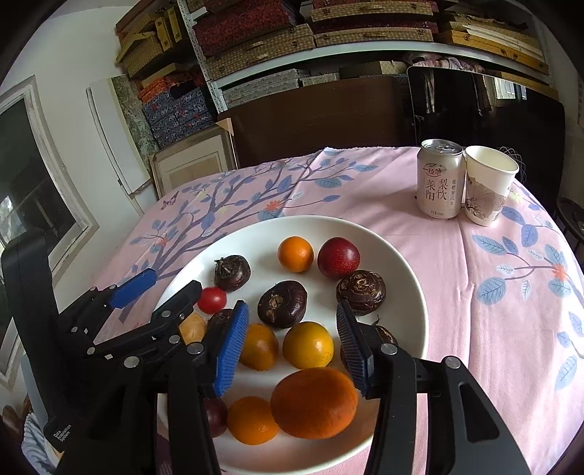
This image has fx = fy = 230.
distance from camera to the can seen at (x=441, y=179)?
It's about 20.5 centimeters away.
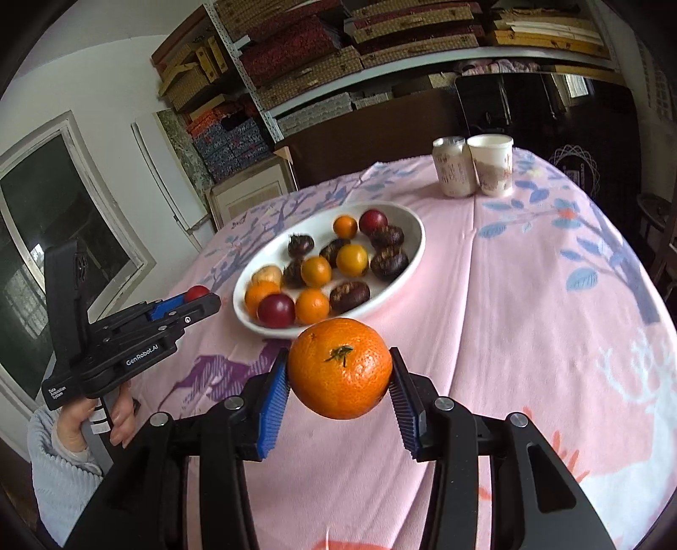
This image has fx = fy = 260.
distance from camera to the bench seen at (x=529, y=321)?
It's about 17.3 centimeters away.
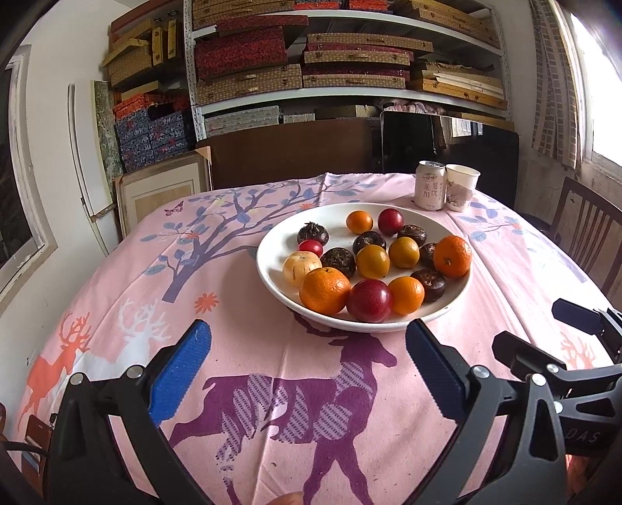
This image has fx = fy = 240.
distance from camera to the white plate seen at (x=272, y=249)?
It's about 29.9 centimeters away.
